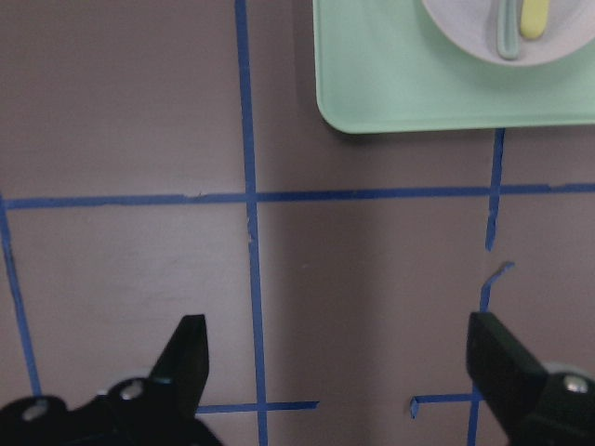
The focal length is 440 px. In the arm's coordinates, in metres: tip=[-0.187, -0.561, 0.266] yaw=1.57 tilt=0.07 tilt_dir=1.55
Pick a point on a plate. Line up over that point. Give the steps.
Plate: at (466, 20)
Where the gripper would land: (304, 203)
Offset right in the picture ≈ 0.148 m
Offset up in the picture ≈ 0.165 m
Picture right, in the arm's axes = (cos(yaw), sin(yaw)) = (cos(1.57), sin(1.57)) = (0.001, 1.000)
Picture up, in the arm's axes = (-sin(yaw), cos(yaw)) = (-1.000, 0.001)
Move = offset right × picture right + offset up × picture up = 0.148 × (0.001, 1.000) + 0.165 × (-1.000, 0.001) = (-0.165, 0.148) m
New position = tip + move = (-0.187, -0.561) + (-0.165, 0.148) = (-0.352, -0.413) m
Length of the move = √((-0.165)² + 0.148²) = 0.222 m
Lined up to begin with (within 0.02 m)? 0.222 ≥ 0.02, so no
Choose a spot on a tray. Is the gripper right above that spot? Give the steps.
Tray: at (391, 74)
Where the gripper would land: (304, 203)
Offset right in the picture ≈ 0.082 m
Offset up in the picture ≈ 0.119 m
Picture right, in the arm's axes = (cos(yaw), sin(yaw)) = (cos(1.57), sin(1.57)) = (0.001, 1.000)
Picture up, in the arm's axes = (-sin(yaw), cos(yaw)) = (-1.000, 0.001)
Move = offset right × picture right + offset up × picture up = 0.082 × (0.001, 1.000) + 0.119 × (-1.000, 0.001) = (-0.119, 0.082) m
New position = tip + move = (-0.187, -0.561) + (-0.119, 0.082) = (-0.306, -0.479) m
Length of the move = √((-0.119)² + 0.082²) = 0.145 m
Lined up (within 0.02 m)? 0.145 ≥ 0.02, so no
